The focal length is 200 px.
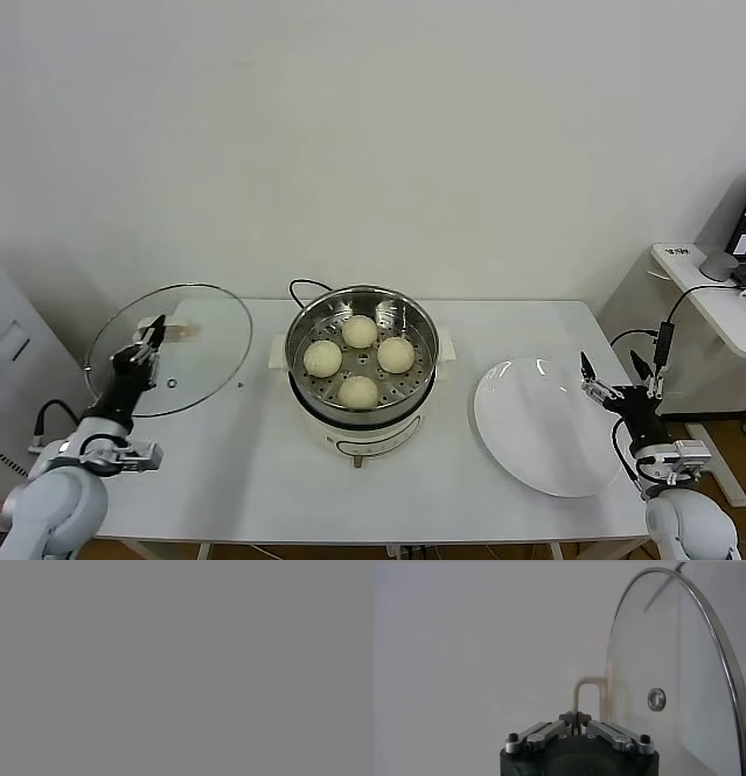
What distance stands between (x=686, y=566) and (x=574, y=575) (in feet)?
0.951

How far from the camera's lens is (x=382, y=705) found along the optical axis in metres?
0.588

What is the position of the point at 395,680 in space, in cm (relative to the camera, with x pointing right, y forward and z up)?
(-48.6, 59.1, -3.3)

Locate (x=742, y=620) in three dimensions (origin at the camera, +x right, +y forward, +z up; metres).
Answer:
(0.319, 0.344, 0.085)

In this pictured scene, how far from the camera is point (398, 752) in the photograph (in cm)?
57.7

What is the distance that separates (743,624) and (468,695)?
636mm

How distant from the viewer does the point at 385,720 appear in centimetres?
58.5

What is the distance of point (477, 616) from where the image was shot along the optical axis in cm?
57.3

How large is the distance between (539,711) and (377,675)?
0.500 meters

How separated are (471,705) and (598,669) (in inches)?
14.42

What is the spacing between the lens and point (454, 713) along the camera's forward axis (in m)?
0.564

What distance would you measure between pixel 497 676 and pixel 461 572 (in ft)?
1.054

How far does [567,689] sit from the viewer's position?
0.545 m

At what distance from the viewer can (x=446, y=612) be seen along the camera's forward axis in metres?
0.581

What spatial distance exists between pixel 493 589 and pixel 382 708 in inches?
18.79

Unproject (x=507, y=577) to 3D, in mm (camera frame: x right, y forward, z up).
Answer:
(-149, 564, 258)

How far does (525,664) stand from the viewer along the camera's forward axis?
0.552 meters

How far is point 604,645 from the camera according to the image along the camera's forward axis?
53.8 cm
